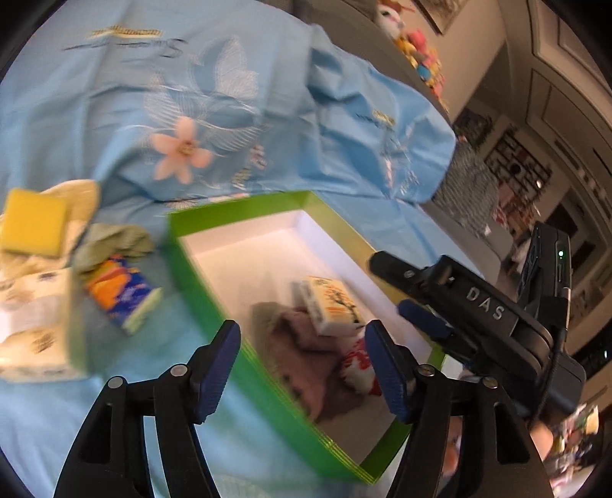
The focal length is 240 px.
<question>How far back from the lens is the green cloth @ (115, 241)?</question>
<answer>16.9 centimetres</answer>
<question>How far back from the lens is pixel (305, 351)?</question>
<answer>20.3 centimetres</answer>
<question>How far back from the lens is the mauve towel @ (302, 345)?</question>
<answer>20.3 centimetres</answer>
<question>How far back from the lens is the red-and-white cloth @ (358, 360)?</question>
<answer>20.4 centimetres</answer>
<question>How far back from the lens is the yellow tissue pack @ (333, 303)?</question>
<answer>23.7 centimetres</answer>
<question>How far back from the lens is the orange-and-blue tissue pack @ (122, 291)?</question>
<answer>16.4 centimetres</answer>
